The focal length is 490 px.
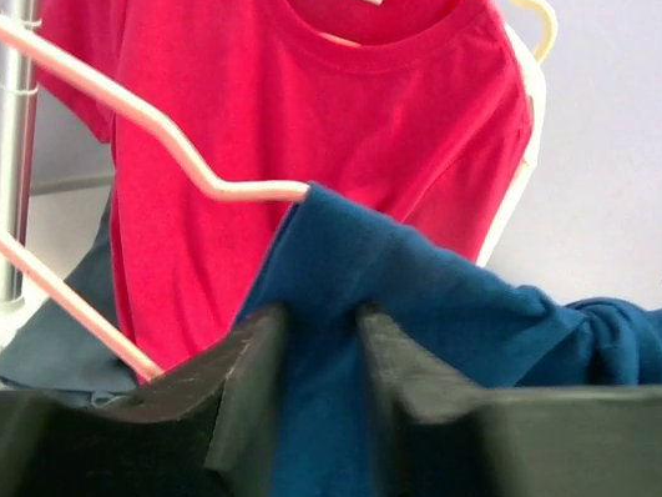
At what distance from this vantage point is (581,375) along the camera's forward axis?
0.15 metres

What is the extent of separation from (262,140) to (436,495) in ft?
1.41

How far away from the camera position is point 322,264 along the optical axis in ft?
0.45

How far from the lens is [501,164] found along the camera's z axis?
41.4 centimetres

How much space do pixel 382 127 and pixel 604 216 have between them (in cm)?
45.9

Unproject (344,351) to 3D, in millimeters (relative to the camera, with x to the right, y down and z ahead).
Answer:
(4, 30, 143)

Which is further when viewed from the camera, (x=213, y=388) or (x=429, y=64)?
(x=429, y=64)

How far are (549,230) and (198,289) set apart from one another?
565mm

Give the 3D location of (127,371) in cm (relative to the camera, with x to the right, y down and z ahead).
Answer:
(-19.0, 11.5, 45.4)

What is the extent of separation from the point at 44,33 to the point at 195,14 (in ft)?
0.53

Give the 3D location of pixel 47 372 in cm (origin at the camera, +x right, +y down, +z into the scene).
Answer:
(-24.7, 10.8, 42.4)

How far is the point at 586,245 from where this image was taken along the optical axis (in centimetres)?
73.7

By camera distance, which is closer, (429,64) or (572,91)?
(429,64)

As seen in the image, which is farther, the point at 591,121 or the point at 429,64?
the point at 591,121

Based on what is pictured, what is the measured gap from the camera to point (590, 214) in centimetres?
72.1

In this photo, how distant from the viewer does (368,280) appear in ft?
0.45

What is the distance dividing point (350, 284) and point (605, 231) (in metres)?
0.70

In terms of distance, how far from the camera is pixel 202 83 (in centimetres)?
43.3

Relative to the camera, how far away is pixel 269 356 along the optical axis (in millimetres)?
125

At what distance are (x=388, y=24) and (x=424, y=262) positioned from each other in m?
0.33

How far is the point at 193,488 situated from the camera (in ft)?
0.21

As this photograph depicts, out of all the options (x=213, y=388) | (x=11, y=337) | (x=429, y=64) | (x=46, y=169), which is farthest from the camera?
(x=46, y=169)

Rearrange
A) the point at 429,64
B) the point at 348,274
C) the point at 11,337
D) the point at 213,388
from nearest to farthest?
the point at 213,388 → the point at 348,274 → the point at 429,64 → the point at 11,337
